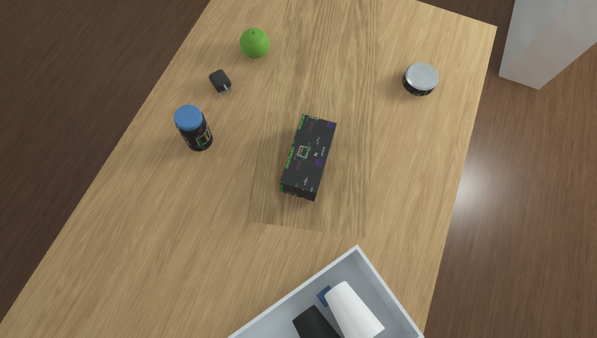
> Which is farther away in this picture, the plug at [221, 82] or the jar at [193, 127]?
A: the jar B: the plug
B
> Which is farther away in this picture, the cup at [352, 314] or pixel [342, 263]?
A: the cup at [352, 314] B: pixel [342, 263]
B
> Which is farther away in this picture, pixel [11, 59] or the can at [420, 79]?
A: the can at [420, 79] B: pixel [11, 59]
B
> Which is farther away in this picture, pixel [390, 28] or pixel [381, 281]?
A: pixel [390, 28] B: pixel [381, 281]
A
